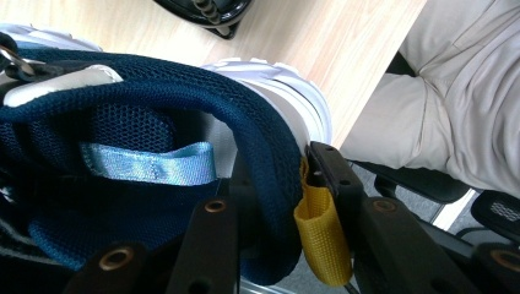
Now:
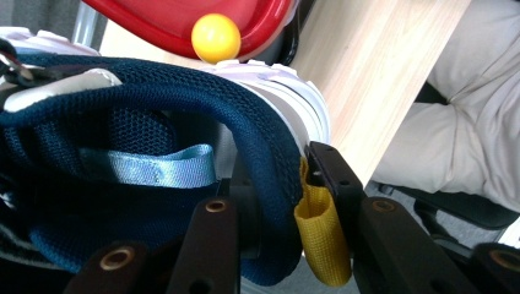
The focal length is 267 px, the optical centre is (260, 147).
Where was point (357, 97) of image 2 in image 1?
[327, 59]
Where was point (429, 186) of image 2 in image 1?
[395, 162]
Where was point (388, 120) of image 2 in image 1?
[359, 88]
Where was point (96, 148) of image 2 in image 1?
moved
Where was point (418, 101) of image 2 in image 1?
[389, 70]
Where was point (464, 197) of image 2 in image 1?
[423, 173]
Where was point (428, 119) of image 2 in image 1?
[398, 90]
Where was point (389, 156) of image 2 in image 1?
[356, 129]
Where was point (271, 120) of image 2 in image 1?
on the gripper
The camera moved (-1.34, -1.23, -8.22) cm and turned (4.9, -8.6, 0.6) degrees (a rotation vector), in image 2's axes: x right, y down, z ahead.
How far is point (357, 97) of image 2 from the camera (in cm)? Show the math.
In image 1: (327, 59)
Lens distortion: small
With the camera's turn undone = (327, 59) rotated by (-4.9, 8.6, -0.6) degrees = (368, 79)
Shift in y = 79 - 97 = -18 px
Pixels from centre = 79 - 147 = -68 px
Depth = (focal length · move down - pixels from centre · move ahead) / shift = (267 · (-1.23) - (-68) · (-8.22)) / (-18) = (-328.41 - 558.96) / (-18) = -887.37 / (-18) = 49.3 cm
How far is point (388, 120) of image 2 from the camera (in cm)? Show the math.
In image 1: (359, 88)
Lens distortion: small
With the camera's turn undone = (359, 88) rotated by (-4.9, 8.6, -0.6) degrees = (405, 107)
Shift in x = 405 - 388 = 17 px
Pixels from centre = 405 - 260 = 145 px
Depth = (focal length · move right - pixels from centre · move ahead) / shift = (267 · (-1.34) - 145 · (-8.22)) / 17 = (-357.78 - (-1191.9)) / 17 = 834.12 / 17 = 49.1 cm
